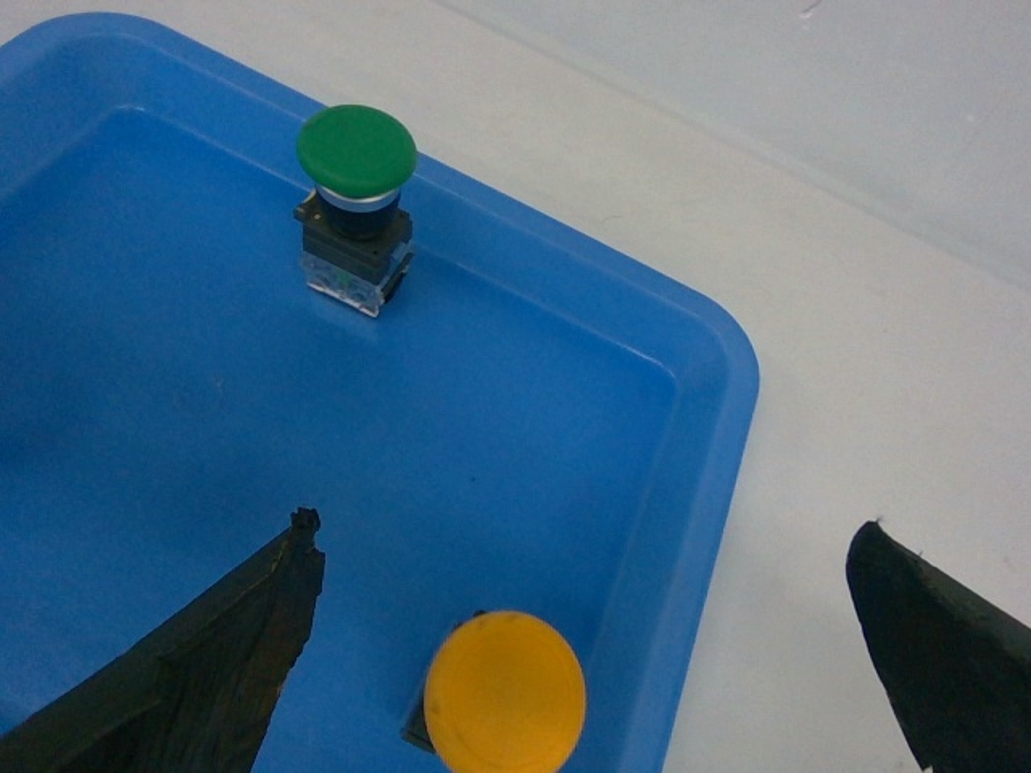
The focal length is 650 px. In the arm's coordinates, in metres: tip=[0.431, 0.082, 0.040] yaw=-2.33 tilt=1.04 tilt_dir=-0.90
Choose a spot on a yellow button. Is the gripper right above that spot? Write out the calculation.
Yellow button: at (503, 694)
Going straight down, the gripper lands at: (507, 622)
Error right in the image ≈ 0.000 m
Error up in the image ≈ -0.016 m
Image right, in the arm's axes = (cos(yaw), sin(yaw)) = (cos(-2.33), sin(-2.33)) = (-0.688, -0.725)
Image up, in the arm's axes = (-sin(yaw), cos(yaw)) = (0.725, -0.688)
Move = error right · image right + error up · image up = 0.000 · (-0.688, -0.725) + (-0.016) · (0.725, -0.688) = (-0.012, 0.011) m
Goal = tip + move = (0.431, 0.082) + (-0.012, 0.011) = (0.419, 0.093) m
Length of the move = √((-0.012)² + 0.011²) = 0.016 m
Lined up (within 0.02 m)? 0.016 < 0.02, so yes
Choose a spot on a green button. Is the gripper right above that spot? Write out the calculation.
Green button: at (356, 152)
Going straight down, the gripper lands at: (507, 622)
Error right in the image ≈ -0.055 m
Error up in the image ≈ 0.141 m
Image right, in the arm's axes = (cos(yaw), sin(yaw)) = (cos(-2.33), sin(-2.33)) = (-0.688, -0.725)
Image up, in the arm's axes = (-sin(yaw), cos(yaw)) = (0.725, -0.688)
Move = error right · image right + error up · image up = -0.055 · (-0.688, -0.725) + 0.141 · (0.725, -0.688) = (0.140, -0.057) m
Goal = tip + move = (0.431, 0.082) + (0.140, -0.057) = (0.571, 0.025) m
Length of the move = √(0.140² + (-0.057)²) = 0.151 m
Lined up (within 0.02 m)? 0.151 ≥ 0.02, so no
